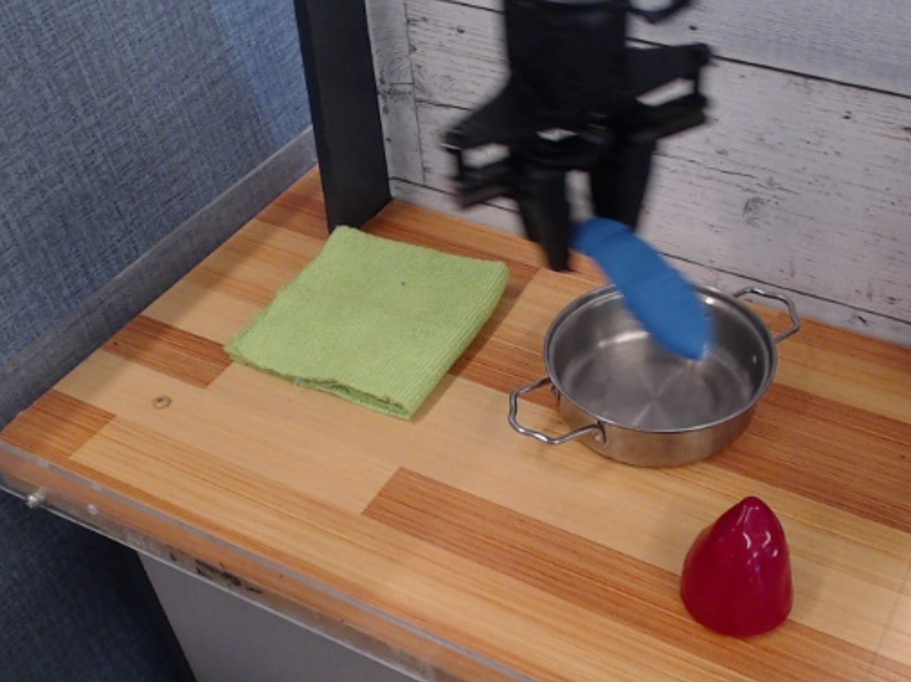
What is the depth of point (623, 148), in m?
0.393
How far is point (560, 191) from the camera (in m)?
0.390
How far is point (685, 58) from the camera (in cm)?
39.2
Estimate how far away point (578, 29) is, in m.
0.349
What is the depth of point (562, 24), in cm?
34.5
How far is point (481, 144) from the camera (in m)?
0.369
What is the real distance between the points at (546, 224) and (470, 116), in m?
0.047
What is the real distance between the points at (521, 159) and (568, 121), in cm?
2.2
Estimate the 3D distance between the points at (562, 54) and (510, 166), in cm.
4.7
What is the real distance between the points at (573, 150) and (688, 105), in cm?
4.9
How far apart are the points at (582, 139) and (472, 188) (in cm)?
4.5
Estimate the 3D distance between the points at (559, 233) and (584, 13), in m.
0.087
